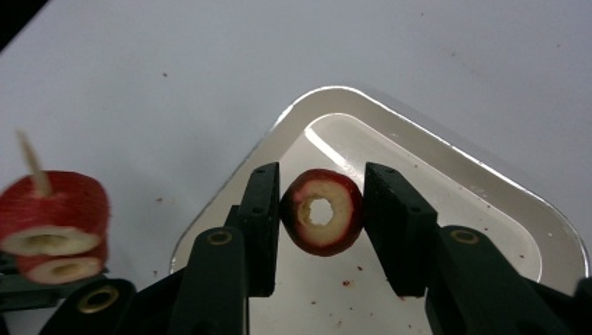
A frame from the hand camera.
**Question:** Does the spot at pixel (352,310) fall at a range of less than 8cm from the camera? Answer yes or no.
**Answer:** no

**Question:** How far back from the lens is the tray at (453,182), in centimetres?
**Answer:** 14.9cm

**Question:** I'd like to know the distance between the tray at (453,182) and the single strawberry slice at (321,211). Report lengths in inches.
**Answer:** 2.7in

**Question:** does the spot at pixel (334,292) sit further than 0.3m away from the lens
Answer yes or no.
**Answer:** no

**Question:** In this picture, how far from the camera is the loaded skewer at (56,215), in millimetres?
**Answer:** 88mm

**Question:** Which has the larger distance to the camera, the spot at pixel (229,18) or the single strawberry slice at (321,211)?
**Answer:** the spot at pixel (229,18)

